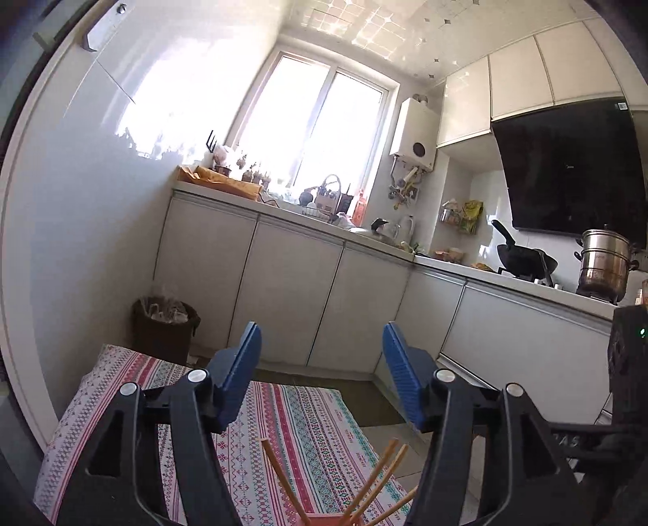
1. Check whether the striped cloth seen at [300, 421] lies at a greater depth than the wok seen at [522, 259]. Return JSON.
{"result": false}
2. depth of the point at [254, 414]
Use mm. Return JSON.
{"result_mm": 433}
3. Compute the norm of the vector from the striped cloth seen at [300, 421] to the wok seen at [522, 259]. Use mm. Return JSON.
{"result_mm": 998}
4. What distance separates the point at [442, 177] from the camera? Use mm. Return JSON.
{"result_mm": 1548}
